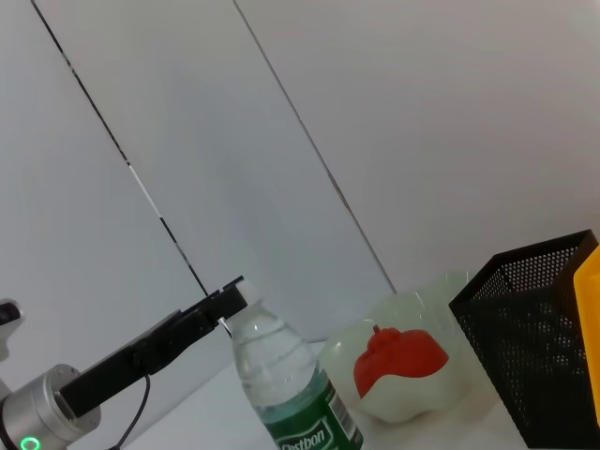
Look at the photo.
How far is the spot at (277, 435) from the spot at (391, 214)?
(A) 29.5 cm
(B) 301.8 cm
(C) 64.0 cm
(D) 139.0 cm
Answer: (A)
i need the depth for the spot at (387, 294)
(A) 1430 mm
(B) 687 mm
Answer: (B)
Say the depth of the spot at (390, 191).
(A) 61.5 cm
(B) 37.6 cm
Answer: (A)
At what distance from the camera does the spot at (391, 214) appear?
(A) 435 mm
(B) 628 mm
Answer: (B)
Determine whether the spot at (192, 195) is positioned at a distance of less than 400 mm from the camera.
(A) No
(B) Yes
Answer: (A)
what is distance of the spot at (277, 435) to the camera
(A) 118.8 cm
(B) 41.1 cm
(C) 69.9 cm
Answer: (B)
